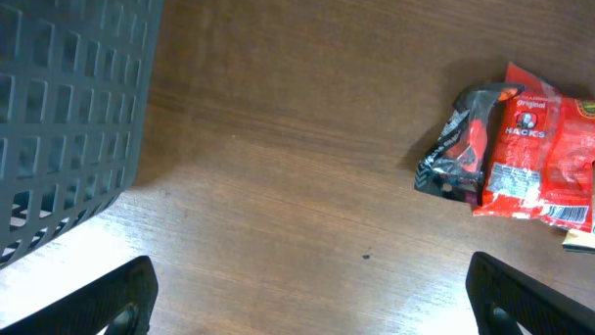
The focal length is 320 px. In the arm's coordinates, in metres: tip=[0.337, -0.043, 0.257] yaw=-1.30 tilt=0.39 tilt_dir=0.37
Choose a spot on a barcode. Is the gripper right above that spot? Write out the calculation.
Barcode: pixel (572, 214)
Going straight down, the gripper lands at: (323, 173)
Gap right in the picture ≈ 0.256 m
Gap up in the picture ≈ -0.035 m
Picture right, in the arm's axes = (cos(yaw), sin(yaw)) = (cos(-1.30), sin(-1.30)) = (0.267, -0.964)
Picture up, in the arm's axes = (-sin(yaw), cos(yaw)) = (0.964, 0.267)
Move = gap right * picture right + gap up * picture up = 0.256 * (0.267, -0.964) + (-0.035) * (0.964, 0.267) = (0.035, -0.256) m
Target = tip + move = (0.337, -0.043) + (0.035, -0.256) = (0.372, -0.299) m
Length of the move = sqrt(0.035^2 + (-0.256)^2) = 0.258 m
Lined up (within 0.02 m)? 0.258 >= 0.02, so no
